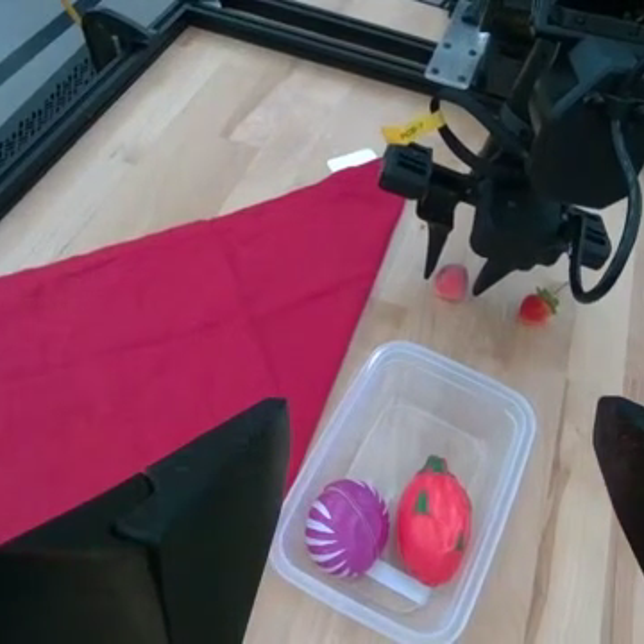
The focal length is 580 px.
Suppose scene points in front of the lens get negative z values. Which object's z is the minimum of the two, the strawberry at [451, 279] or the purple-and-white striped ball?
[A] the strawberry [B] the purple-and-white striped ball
A

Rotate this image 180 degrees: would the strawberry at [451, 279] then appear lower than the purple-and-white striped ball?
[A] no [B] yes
B

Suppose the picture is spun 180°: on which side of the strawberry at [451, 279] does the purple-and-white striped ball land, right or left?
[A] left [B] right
B

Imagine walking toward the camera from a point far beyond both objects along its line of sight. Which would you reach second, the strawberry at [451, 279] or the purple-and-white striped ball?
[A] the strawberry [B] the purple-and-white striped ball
B

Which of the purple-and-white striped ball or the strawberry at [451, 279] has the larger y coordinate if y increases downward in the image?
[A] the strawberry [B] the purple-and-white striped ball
B

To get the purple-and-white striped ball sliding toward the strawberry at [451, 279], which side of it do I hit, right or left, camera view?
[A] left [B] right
A

